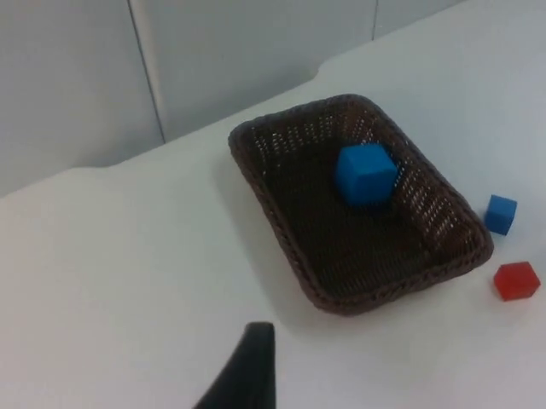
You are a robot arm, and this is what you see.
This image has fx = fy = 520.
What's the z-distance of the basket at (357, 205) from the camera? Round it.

Approximately 60 centimeters.

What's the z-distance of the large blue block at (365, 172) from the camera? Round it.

Approximately 57 centimeters.

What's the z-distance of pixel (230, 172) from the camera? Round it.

Approximately 67 centimeters.

